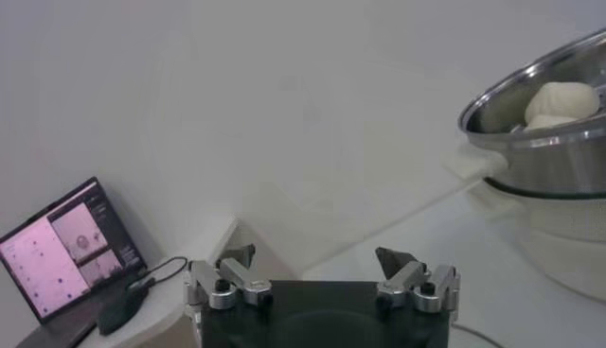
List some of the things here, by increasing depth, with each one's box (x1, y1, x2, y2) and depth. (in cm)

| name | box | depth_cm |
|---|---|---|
| metal steamer pot | [458, 29, 606, 200] | 27.3 |
| white steamed bun | [525, 82, 600, 126] | 37.6 |
| black computer mouse | [97, 278, 154, 336] | 49.8 |
| laptop | [0, 178, 146, 348] | 75.4 |

